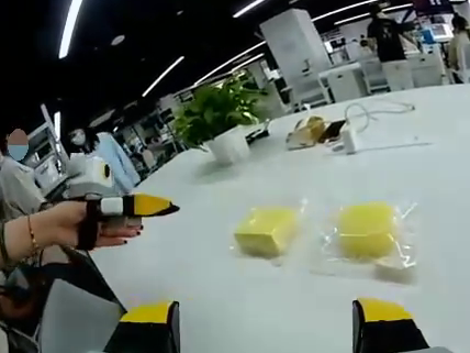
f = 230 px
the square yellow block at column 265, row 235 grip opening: 100 mm
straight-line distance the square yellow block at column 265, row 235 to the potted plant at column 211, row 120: 532 mm
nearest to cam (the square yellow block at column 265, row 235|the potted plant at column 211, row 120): The square yellow block
